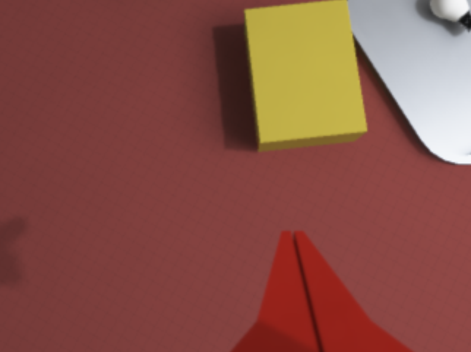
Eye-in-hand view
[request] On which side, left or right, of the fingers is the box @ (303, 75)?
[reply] Right
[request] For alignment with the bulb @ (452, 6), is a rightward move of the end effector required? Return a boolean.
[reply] True
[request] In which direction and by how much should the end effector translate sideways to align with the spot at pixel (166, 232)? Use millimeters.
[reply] Left by 76 mm
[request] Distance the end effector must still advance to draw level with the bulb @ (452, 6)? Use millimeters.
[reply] 292 mm
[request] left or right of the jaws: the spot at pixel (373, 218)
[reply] Right
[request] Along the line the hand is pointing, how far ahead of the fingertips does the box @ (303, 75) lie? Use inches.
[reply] 9.8 in
